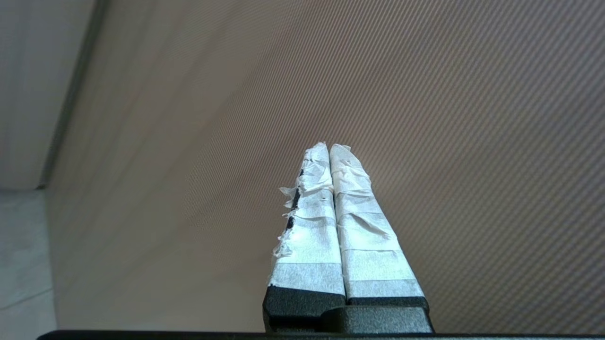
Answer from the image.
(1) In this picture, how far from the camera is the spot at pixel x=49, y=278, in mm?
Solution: 633 mm
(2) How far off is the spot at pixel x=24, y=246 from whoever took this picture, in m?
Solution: 0.629 m
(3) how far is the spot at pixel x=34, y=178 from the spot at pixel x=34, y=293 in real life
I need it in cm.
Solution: 23.0 cm
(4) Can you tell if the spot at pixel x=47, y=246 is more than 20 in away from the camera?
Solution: Yes
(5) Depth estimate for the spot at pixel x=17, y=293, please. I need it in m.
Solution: 0.592 m
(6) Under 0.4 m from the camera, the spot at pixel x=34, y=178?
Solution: No
